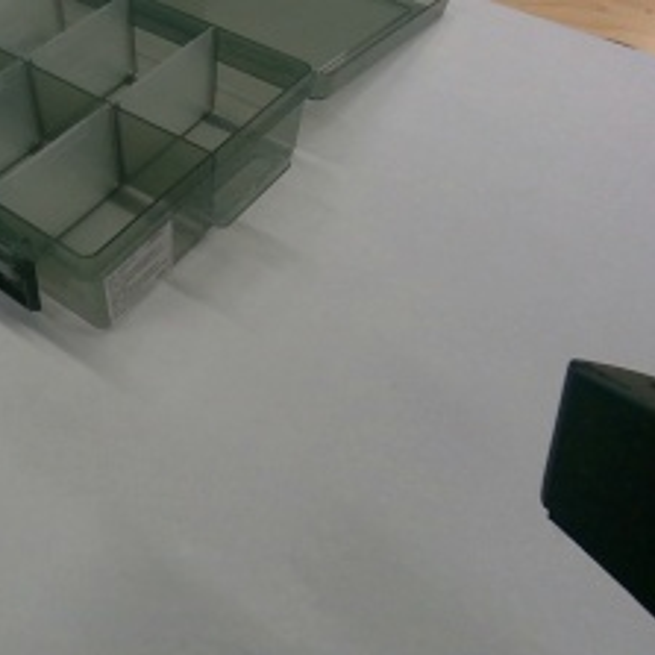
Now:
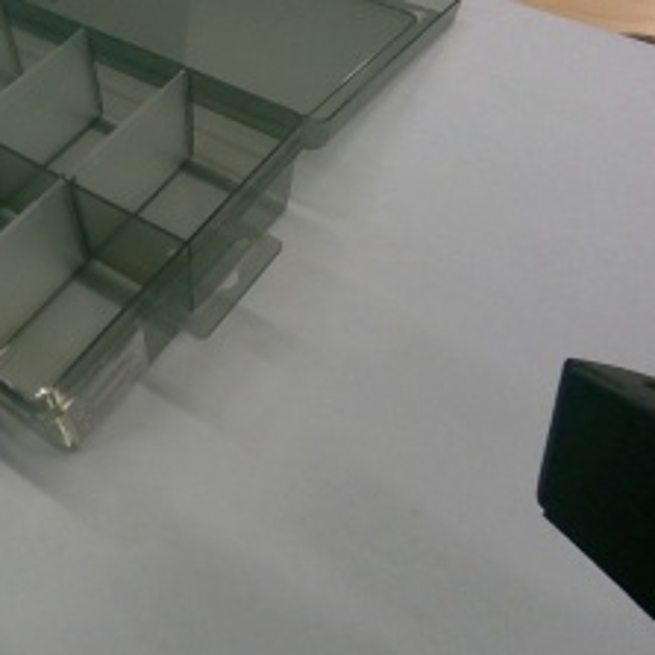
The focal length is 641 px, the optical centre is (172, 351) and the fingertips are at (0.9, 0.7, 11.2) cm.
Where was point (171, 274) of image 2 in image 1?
[199, 177]
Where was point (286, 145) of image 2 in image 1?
[294, 90]
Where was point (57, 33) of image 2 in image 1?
out of view
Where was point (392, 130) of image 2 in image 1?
[385, 96]
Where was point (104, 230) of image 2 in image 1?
[138, 159]
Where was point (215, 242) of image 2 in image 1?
[236, 157]
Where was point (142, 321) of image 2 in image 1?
[173, 212]
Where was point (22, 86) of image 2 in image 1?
[73, 33]
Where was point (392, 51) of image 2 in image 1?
[387, 31]
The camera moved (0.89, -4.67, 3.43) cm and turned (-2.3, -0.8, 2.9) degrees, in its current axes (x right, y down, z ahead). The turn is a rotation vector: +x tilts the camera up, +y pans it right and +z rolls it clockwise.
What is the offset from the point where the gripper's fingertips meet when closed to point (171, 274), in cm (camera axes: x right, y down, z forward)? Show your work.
In image 1: (199, 177)
Lens distortion: small
With the camera's turn undone = (199, 177) rotated by (2.3, 0.8, -2.9) degrees = (199, 148)
Shift in y = 148 - 274 = -126 px
Pixels from centre = 148 - 351 = -203 px
Depth = (focal length * move down - pixels from centre * move ahead) / shift = (641 * (-4.67) - (-203) * 3.43) / (-126) = (-2993.47 - (-696.29)) / (-126) = -2297.18 / (-126) = 18.2 cm
Right of the camera = (x - centre x) * depth / focal length = (171 - 172) * 18.2 / 641 = 0.0 cm
Down from the camera = (y - centre y) * depth / focal length = (274 - 351) * 18.2 / 641 = -2.2 cm
Offset = (right, down, depth) - fingertips = (0.0, -2.2, 18.2) - (0.9, 0.7, 11.2) = (-0.9, -2.9, 7.0) cm
If I closed now, would that point be between the fingertips? no
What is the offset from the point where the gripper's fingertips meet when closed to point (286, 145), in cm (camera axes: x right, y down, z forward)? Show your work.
In image 1: (294, 90)
Lens distortion: small
With the camera's turn undone = (294, 90) rotated by (2.3, 0.8, -2.9) degrees = (291, 53)
Shift in y = 53 - 145 = -92 px
Pixels from centre = 53 - 351 = -298 px
Depth = (focal length * move down - pixels from centre * move ahead) / shift = (641 * (-4.67) - (-298) * 3.43) / (-92) = (-2993.47 - (-1022.14)) / (-92) = -1971.33 / (-92) = 21.4 cm
Right of the camera = (x - centre x) * depth / focal length = (286 - 172) * 21.4 / 641 = 3.8 cm
Down from the camera = (y - centre y) * depth / focal length = (145 - 351) * 21.4 / 641 = -6.9 cm
Offset = (right, down, depth) - fingertips = (3.8, -6.9, 21.4) - (0.9, 0.7, 11.2) = (2.9, -7.6, 10.2) cm
If I closed now, would that point be between the fingertips? no
